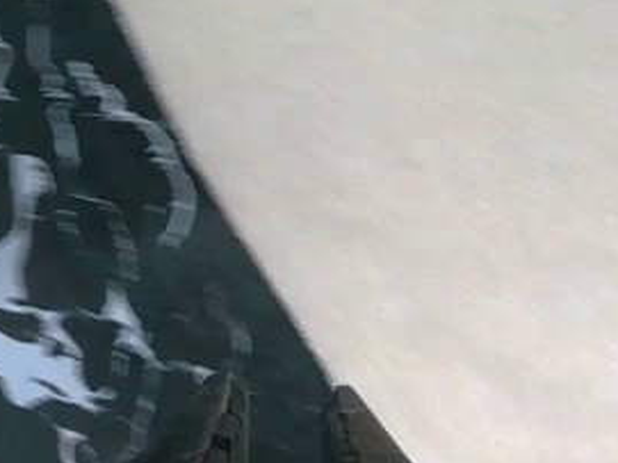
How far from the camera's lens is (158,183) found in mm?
193

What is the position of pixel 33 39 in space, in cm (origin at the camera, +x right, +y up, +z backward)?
(-5.0, 3.4, -17.8)

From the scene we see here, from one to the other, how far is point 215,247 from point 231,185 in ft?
0.045

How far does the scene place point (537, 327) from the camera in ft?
0.718

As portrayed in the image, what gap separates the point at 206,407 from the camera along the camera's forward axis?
126 millimetres

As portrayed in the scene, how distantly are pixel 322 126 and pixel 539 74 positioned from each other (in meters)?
0.043

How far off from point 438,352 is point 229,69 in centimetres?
7.9

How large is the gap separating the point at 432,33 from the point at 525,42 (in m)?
0.019

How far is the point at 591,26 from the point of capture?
191mm

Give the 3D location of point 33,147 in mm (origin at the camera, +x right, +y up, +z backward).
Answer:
(-52, 16, -186)

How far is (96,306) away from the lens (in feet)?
0.662

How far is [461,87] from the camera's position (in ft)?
0.632

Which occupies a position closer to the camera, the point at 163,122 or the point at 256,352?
the point at 163,122

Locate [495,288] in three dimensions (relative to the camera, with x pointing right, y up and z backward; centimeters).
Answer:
(4.0, -1.2, -21.3)

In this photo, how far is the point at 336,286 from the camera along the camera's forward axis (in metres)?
0.207

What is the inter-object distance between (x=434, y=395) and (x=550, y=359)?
28 millimetres

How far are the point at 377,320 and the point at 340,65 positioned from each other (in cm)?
5.7

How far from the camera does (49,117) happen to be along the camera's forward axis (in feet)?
0.605

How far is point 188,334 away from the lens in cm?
20.8
